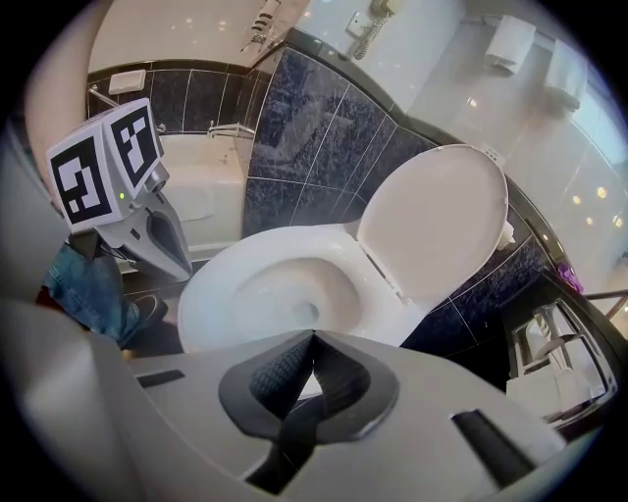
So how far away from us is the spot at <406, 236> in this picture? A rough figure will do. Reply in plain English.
Close to 377 millimetres.
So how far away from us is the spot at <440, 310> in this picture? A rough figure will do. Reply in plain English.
Close to 500 millimetres.
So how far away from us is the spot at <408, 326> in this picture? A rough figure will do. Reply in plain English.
Close to 342 millimetres.
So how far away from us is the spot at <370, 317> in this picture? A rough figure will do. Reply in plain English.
Close to 317 millimetres.
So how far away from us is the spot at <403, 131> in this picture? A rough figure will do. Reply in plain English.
Close to 494 millimetres.
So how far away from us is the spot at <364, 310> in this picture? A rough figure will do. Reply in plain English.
Close to 338 millimetres.
